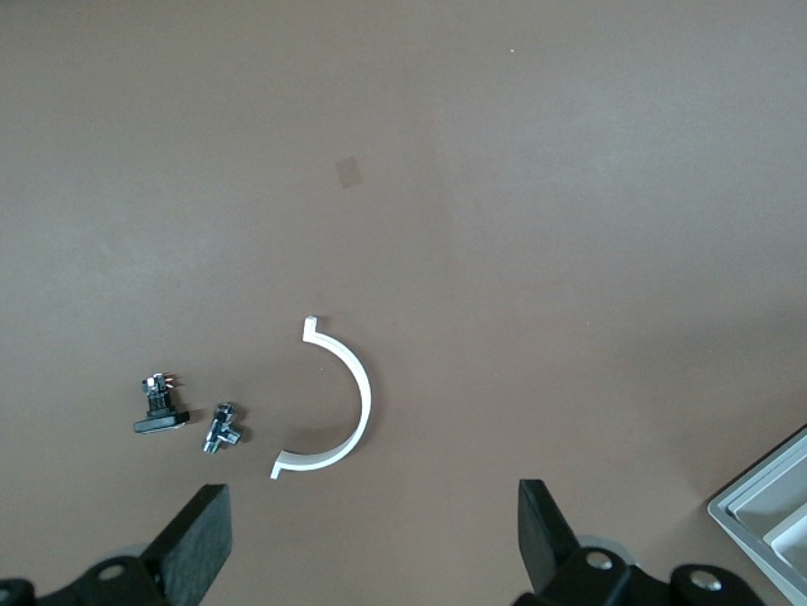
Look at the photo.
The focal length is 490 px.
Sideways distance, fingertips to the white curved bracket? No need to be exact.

Left: 124 mm.

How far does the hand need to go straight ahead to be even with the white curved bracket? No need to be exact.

~394 mm.

